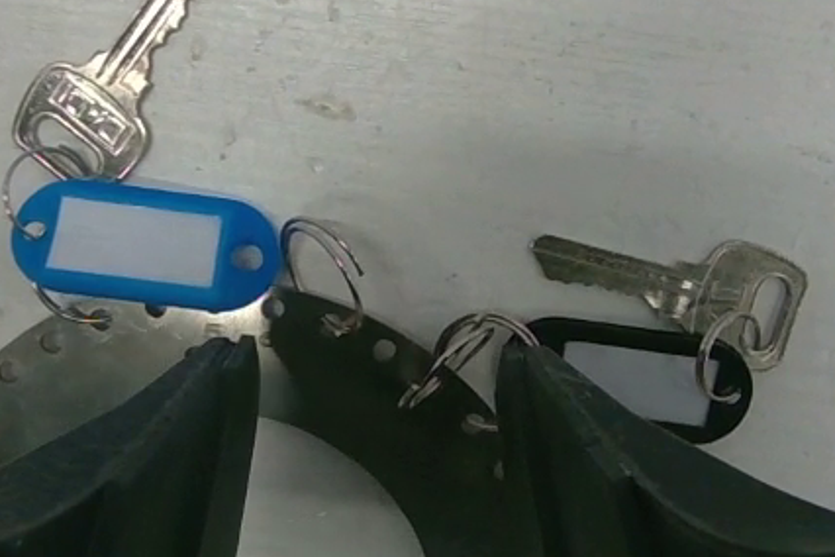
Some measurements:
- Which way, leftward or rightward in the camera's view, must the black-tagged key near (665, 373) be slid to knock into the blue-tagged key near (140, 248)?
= leftward
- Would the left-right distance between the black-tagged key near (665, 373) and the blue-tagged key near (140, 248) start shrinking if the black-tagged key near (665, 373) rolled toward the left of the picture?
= yes
